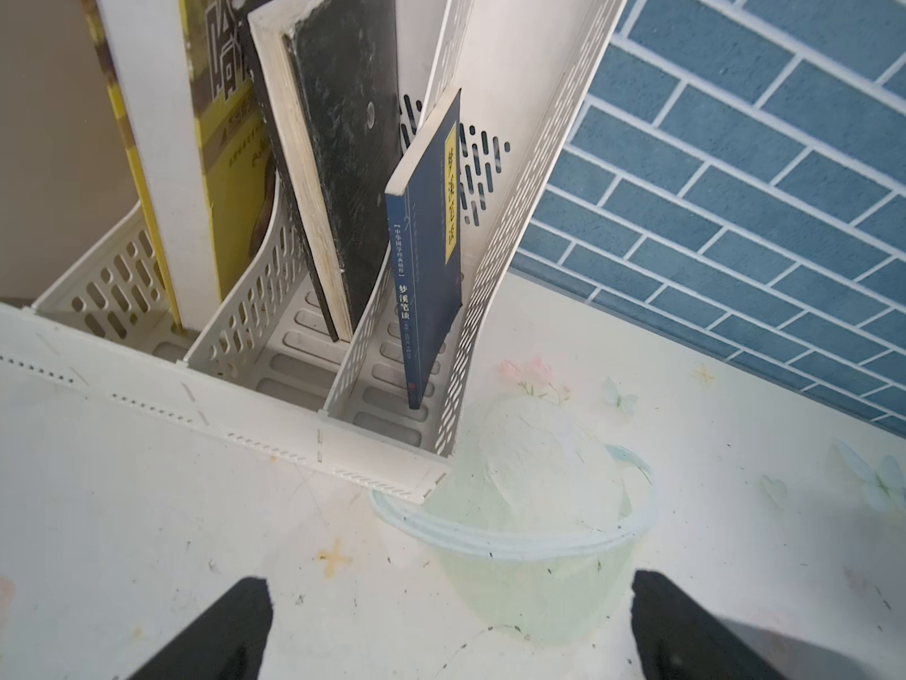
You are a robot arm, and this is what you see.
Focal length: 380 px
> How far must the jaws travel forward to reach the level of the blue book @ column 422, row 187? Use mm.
Roughly 168 mm.
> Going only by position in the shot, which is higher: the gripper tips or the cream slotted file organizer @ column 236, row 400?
The cream slotted file organizer @ column 236, row 400 is higher in the shot.
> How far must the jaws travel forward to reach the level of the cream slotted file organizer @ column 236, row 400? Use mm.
Roughly 128 mm.
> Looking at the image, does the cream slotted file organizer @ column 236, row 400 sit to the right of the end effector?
No.
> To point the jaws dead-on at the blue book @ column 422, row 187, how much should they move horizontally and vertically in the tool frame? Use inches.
Go 0.6 in left and 2.9 in up.
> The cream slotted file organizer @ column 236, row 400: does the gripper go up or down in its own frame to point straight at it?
Shift down.
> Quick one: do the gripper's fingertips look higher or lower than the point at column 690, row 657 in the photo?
In the photo, the gripper's fingertips appear higher than the point at column 690, row 657.
